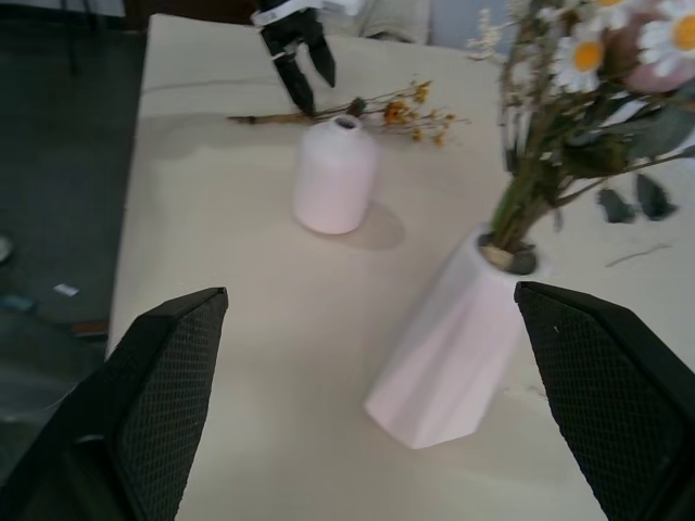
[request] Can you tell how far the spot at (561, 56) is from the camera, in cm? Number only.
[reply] 15.1
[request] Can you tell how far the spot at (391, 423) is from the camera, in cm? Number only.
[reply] 27.6
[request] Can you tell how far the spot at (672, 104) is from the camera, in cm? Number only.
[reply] 15.0
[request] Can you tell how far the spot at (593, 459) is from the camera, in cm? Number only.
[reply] 7.3
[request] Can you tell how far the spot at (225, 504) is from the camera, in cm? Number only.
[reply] 23.1
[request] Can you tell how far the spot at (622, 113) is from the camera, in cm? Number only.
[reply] 16.2
